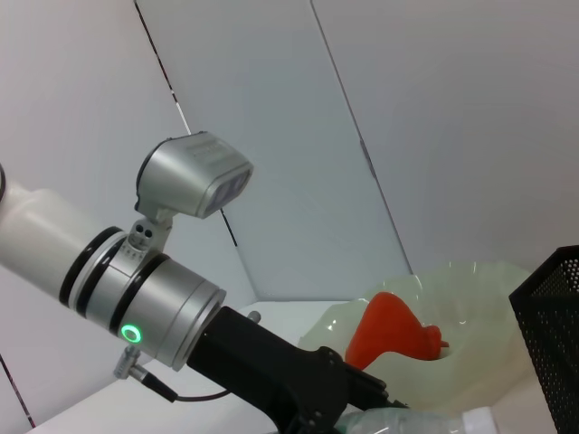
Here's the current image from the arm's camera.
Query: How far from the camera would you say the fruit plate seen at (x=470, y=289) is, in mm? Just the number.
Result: 544
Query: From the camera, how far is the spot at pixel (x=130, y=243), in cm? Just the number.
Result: 35.1
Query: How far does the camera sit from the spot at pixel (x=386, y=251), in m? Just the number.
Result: 0.691
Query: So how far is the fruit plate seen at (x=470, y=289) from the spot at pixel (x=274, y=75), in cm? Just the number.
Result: 37.9
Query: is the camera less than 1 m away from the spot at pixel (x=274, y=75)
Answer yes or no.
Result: yes
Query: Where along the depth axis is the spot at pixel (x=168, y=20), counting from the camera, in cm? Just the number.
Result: 87.4
